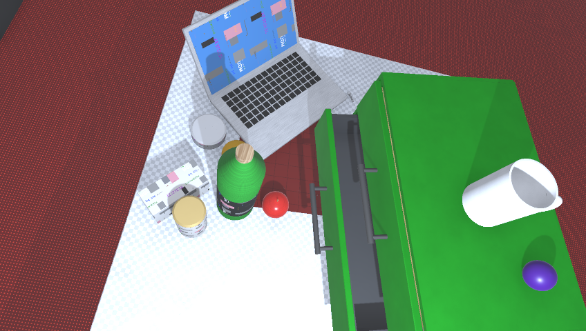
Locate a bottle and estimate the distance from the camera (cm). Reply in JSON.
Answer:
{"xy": [239, 181], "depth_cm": 65.9}

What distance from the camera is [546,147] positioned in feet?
7.47

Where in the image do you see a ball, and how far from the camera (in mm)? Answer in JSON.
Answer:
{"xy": [540, 275], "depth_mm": 565}

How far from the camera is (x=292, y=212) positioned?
92.4 cm

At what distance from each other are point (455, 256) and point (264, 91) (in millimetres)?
633

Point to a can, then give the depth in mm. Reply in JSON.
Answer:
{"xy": [190, 216], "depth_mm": 753}

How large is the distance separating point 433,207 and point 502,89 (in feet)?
1.01

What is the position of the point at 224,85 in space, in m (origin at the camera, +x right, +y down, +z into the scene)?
(-0.177, -0.207, 0.984)

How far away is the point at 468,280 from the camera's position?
1.917ft

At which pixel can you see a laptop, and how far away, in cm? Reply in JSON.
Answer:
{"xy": [260, 72], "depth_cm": 103.3}

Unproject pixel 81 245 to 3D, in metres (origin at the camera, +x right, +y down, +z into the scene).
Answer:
(-0.892, 0.337, 1.603)

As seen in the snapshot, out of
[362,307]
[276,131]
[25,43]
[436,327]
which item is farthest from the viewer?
[25,43]

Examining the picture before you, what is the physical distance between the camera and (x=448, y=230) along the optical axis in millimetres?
608

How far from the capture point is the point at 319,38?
2243 millimetres

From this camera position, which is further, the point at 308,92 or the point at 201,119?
the point at 308,92

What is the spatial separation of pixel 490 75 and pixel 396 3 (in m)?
0.76

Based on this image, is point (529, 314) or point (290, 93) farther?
point (290, 93)

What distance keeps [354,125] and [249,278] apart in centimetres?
41.7

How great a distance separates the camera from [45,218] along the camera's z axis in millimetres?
1614

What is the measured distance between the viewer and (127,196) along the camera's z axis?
1.71 m

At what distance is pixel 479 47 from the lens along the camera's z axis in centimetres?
246.8
